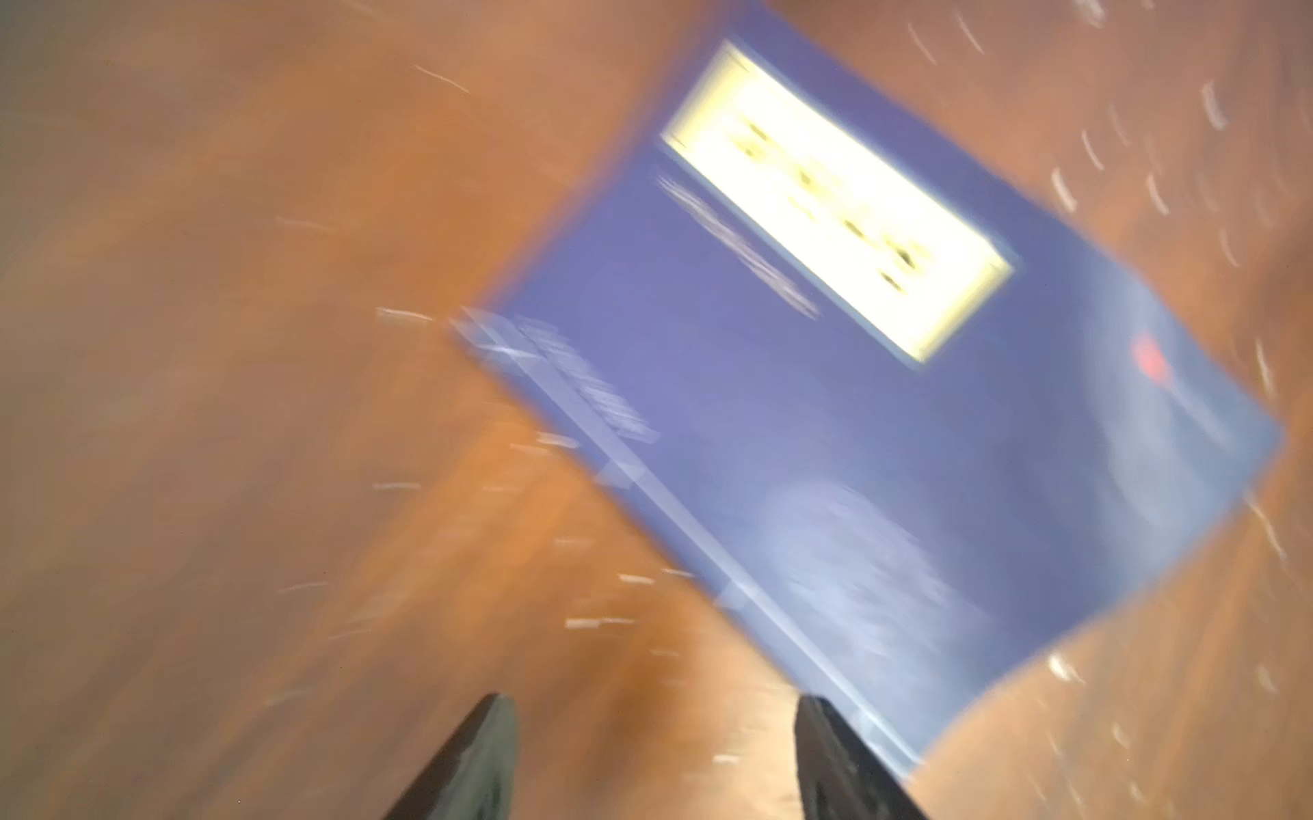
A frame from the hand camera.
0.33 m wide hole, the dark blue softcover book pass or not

yes

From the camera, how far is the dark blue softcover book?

about 0.154 m

